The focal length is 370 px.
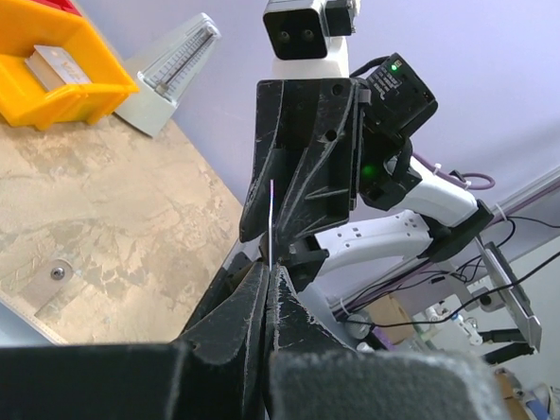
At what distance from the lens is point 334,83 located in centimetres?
24.4

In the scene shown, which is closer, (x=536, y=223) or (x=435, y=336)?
(x=536, y=223)

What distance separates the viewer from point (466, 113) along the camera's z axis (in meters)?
0.68

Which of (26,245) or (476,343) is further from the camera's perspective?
(476,343)

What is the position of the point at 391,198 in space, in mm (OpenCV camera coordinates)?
(117, -12, 386)

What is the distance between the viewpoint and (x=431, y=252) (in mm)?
570

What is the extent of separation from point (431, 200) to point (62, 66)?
0.51m

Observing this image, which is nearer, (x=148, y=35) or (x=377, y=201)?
(x=377, y=201)

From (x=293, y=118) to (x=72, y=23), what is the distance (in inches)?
15.30

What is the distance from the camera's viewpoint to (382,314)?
2.926ft

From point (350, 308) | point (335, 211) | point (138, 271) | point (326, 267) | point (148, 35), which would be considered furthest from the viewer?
point (350, 308)

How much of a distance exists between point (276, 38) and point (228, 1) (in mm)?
510

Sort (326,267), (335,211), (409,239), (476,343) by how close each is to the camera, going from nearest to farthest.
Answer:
(335,211)
(326,267)
(409,239)
(476,343)

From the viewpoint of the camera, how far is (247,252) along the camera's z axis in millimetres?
669

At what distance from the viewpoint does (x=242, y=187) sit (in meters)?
0.80

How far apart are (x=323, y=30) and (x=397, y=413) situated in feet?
0.86

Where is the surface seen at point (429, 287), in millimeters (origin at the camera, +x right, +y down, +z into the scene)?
(371, 191, 898)

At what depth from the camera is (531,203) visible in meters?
0.70

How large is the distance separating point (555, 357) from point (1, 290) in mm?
3020

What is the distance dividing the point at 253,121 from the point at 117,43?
0.31 meters

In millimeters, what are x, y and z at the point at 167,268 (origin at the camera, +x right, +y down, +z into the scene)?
(-142, 74, 472)

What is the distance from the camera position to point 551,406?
2385mm

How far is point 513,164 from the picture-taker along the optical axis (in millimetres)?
701
